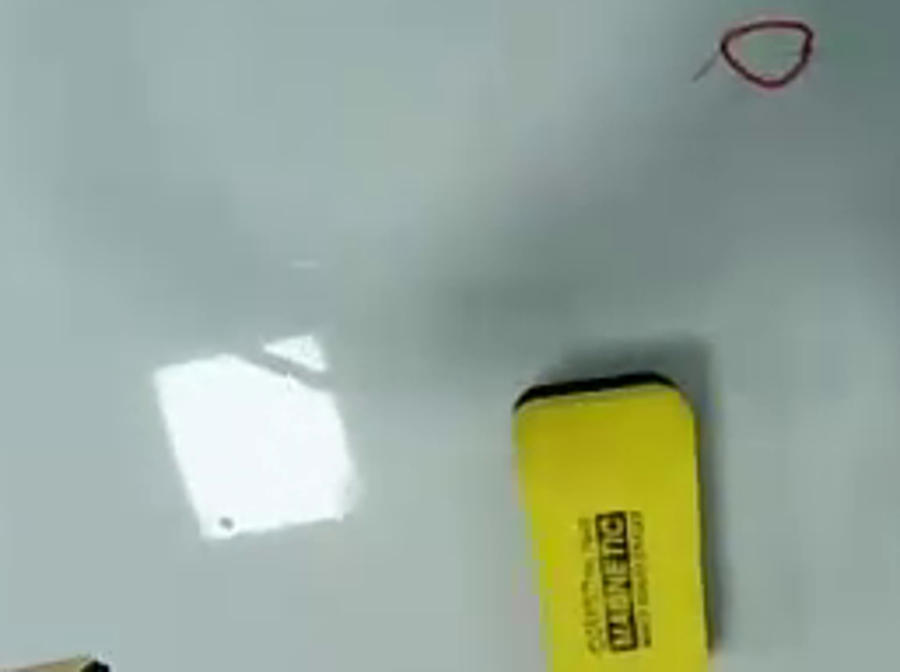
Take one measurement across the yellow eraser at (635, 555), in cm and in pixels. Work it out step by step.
True size: about 4.7 cm
Opposite edges: (535, 566), (703, 548)
Apparent size = sqrt((703 - 535)^2 + (566 - 548)^2) = 169 px
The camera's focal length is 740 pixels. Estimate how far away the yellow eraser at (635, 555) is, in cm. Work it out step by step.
Depth = focal length * true size / apparent size = 740 * 4.7 / 169 = 20.6 cm
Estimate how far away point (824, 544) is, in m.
0.23
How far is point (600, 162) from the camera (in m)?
0.20
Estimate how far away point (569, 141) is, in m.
0.20
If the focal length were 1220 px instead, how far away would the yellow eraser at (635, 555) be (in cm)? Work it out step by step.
Depth = focal length * true size / apparent size = 1220 * 4.7 / 169 = 33.9 cm
